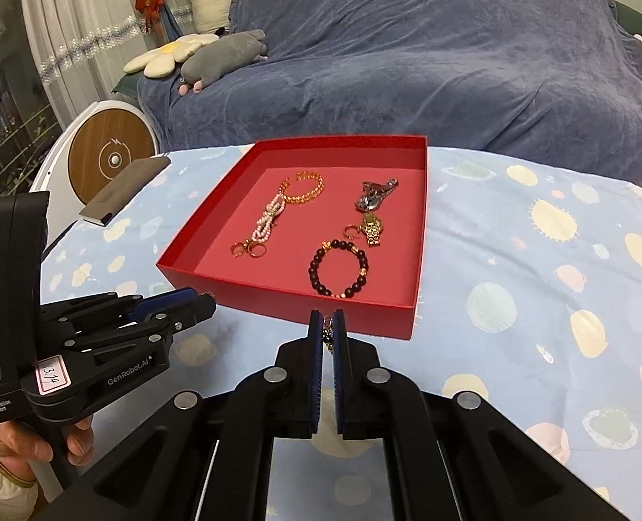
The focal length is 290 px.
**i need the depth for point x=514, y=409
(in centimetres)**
Around 15.3 cm.

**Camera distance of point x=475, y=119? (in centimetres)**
I'd say 64.0 cm.

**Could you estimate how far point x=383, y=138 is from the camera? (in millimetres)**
I'd say 334 mm.

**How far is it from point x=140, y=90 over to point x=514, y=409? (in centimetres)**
Close to 154.8 cm.

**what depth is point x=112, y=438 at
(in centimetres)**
About 18.2 cm from the camera.

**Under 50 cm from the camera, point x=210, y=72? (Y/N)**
N

